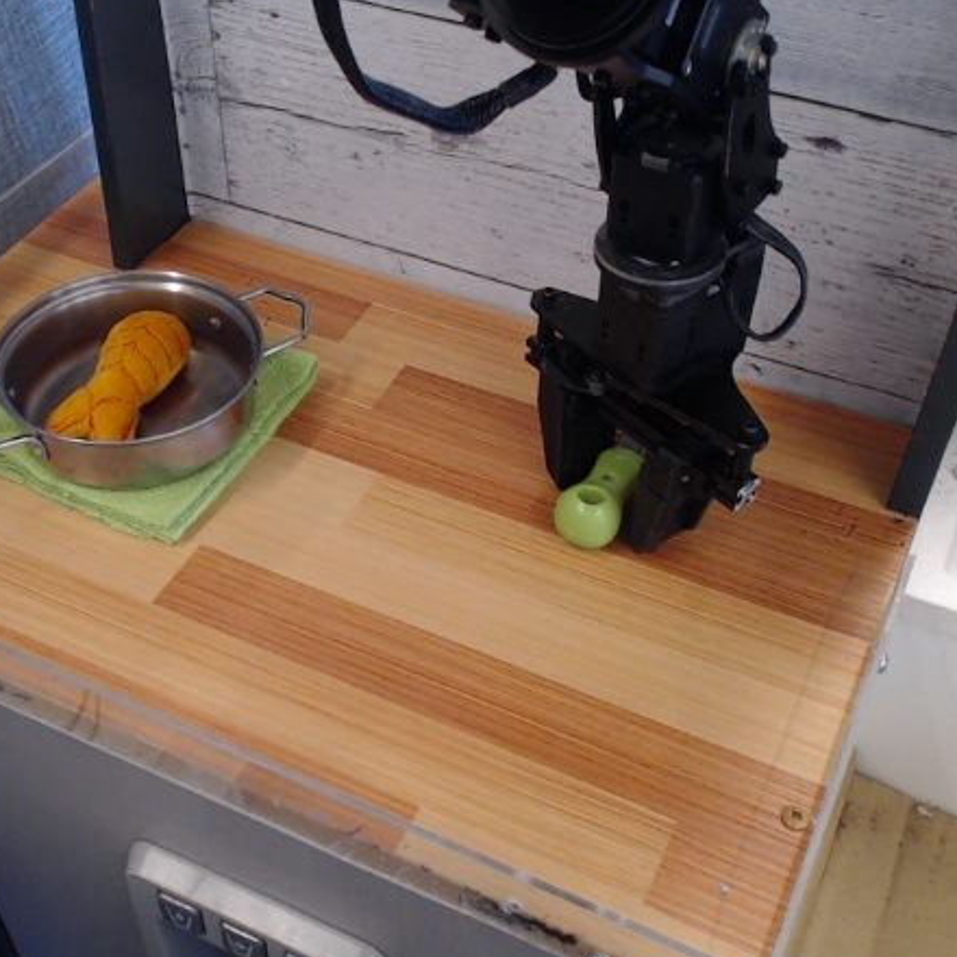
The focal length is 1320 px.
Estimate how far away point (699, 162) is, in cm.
37.3
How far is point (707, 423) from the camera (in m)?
0.412
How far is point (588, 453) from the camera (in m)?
0.484
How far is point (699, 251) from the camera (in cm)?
39.5
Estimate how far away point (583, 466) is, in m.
0.487
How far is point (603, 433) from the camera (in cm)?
48.3
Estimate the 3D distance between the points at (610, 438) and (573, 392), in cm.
3.9
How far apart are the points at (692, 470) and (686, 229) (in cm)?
8.2
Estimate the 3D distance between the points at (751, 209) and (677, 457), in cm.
8.0
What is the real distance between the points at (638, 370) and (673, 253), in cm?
4.5
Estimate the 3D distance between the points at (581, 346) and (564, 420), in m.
0.031
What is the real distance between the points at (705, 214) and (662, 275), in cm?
2.1
